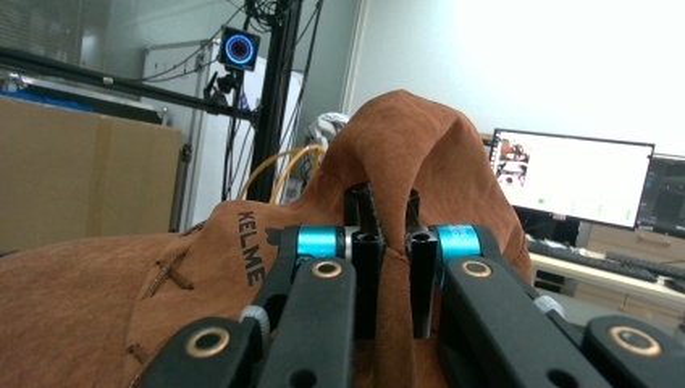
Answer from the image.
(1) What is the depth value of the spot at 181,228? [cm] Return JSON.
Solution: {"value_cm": 194.7}
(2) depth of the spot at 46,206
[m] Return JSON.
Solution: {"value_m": 1.478}
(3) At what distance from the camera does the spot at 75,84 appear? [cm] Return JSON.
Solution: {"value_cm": 176.7}
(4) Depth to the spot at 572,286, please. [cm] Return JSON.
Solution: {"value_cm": 222.5}
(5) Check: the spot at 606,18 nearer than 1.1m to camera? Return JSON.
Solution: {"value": false}
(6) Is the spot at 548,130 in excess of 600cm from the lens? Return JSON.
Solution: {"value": false}
